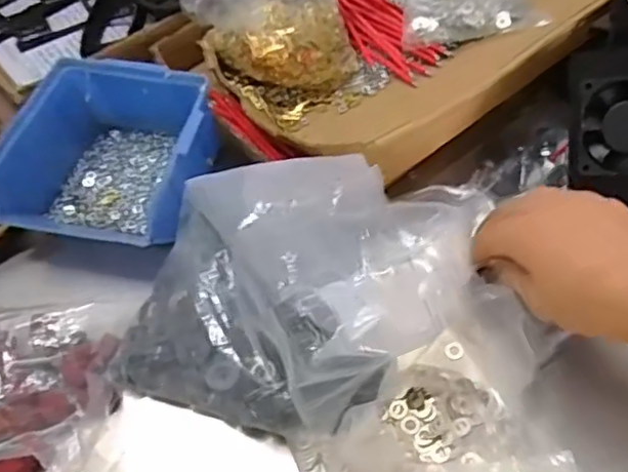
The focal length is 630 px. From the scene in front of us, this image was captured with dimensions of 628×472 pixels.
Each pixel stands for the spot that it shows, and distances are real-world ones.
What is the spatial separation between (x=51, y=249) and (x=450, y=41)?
35.2 cm

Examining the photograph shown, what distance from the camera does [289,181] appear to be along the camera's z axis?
34.7cm

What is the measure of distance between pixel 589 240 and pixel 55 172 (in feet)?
1.27

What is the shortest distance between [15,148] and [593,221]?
0.39m

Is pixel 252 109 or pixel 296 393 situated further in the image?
pixel 252 109

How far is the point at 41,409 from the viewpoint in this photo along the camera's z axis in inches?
15.48

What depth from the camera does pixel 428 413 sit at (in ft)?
1.20

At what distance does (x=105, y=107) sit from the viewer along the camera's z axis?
1.719ft

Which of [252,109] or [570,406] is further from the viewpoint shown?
[252,109]

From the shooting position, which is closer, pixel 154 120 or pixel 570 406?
pixel 570 406

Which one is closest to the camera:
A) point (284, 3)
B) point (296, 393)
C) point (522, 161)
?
point (296, 393)

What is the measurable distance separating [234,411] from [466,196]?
0.658 feet

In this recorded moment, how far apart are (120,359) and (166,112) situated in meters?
0.20

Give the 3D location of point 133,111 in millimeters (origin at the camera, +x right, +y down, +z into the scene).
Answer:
(-138, -96, 520)

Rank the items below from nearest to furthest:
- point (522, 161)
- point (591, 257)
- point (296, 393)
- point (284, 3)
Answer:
point (591, 257) → point (296, 393) → point (522, 161) → point (284, 3)

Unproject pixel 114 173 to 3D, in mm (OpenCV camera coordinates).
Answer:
(-151, -46, 511)

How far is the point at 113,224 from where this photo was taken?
48.0 cm

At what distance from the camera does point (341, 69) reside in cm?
52.1

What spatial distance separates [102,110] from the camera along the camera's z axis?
20.74 inches

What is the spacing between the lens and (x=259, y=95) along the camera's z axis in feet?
1.72

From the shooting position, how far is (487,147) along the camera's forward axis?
1.571 feet

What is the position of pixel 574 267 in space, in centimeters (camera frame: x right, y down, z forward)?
(13.7, 1.6, 31.5)

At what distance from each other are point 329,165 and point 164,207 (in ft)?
0.46
